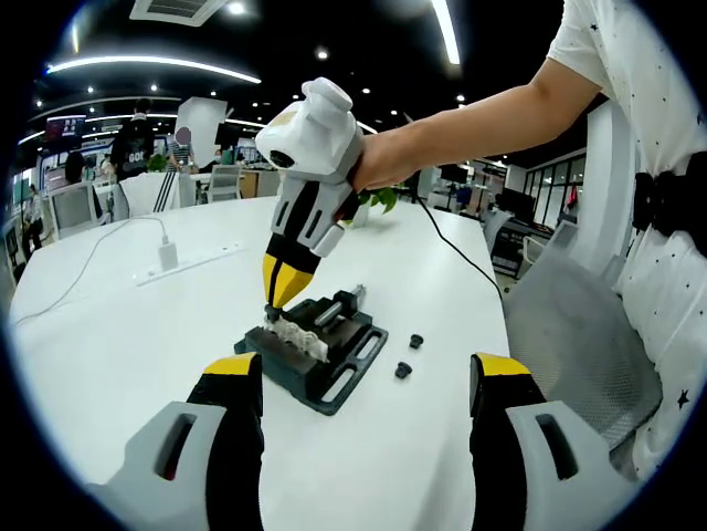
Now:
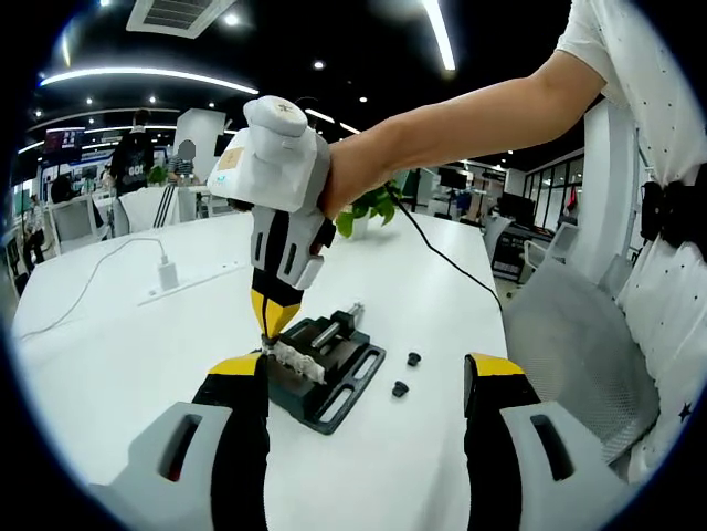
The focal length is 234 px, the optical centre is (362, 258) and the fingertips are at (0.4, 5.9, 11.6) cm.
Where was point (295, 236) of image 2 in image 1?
[322, 202]
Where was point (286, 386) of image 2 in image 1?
[288, 362]
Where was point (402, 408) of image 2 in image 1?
[405, 390]
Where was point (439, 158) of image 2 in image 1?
[458, 152]
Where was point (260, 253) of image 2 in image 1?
[282, 220]
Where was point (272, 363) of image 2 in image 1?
[273, 340]
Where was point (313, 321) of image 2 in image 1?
[314, 301]
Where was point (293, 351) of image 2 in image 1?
[295, 327]
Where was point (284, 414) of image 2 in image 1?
[285, 394]
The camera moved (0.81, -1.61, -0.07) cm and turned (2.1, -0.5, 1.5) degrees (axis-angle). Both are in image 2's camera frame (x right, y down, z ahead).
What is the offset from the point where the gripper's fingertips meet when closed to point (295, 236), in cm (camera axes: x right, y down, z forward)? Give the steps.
Same point in image 1: (322, 202)
Lens distortion: too large to triangulate
Estimated depth ≈ 17.4 cm
Right of the camera = (x − centre x) × depth ÷ focal length = (295 − 362) × 17.4 ÷ 234 = -5.0 cm
Down from the camera = (y − centre y) × depth ÷ focal length = (236 − 258) × 17.4 ÷ 234 = -1.6 cm
From the fingertips = (right, down, depth) − fingertips = (-5.0, -1.6, 17.4) − (0.4, 5.9, 11.6) = (-5.4, -7.5, 5.8) cm
Is that point where the fingertips would close? no
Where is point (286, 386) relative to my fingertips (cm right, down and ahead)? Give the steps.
Same point in image 1: (288, 362)
Lens distortion: too large to triangulate
Estimated depth ≈ 18.2 cm
Right of the camera ≈ -6.9 cm
Down from the camera ≈ 11.6 cm
From the fingertips = (right, down, depth) − fingertips = (-6.9, 11.6, 18.2) − (0.4, 5.9, 11.6) = (-7.3, 5.7, 6.6) cm
Is that point where the fingertips would close? no
